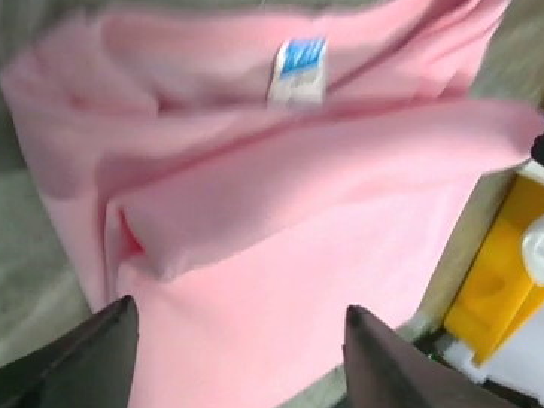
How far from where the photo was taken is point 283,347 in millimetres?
266

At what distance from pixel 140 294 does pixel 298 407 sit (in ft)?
1.076

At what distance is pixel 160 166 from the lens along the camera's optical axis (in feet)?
0.574

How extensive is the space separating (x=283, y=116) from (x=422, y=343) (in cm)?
49.8

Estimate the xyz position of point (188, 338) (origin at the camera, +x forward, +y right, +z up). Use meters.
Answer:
(0.208, -0.030, -0.049)

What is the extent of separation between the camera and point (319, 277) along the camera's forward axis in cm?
26.8

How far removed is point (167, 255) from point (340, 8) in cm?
12.6

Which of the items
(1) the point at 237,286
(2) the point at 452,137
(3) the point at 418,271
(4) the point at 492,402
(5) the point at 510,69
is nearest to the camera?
(4) the point at 492,402

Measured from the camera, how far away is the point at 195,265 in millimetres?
162

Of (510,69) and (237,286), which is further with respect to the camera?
(510,69)

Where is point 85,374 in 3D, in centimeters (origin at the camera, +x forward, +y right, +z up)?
(10.4, -3.4, -3.1)

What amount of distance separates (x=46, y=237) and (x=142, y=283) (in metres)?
0.036

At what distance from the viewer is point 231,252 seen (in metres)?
0.170

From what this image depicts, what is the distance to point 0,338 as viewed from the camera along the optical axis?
19.4 cm

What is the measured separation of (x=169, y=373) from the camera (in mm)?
207

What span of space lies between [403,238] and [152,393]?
0.161m

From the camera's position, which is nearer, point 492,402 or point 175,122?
point 492,402

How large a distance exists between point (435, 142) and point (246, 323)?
10.9 centimetres

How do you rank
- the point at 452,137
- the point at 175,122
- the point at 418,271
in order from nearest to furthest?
the point at 175,122 < the point at 452,137 < the point at 418,271

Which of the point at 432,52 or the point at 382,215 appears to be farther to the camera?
the point at 382,215

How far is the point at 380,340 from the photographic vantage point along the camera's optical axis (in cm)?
11.4

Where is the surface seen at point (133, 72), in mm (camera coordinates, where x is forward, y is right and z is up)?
(165, -39, 37)

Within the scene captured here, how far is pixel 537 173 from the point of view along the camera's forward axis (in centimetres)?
47.0
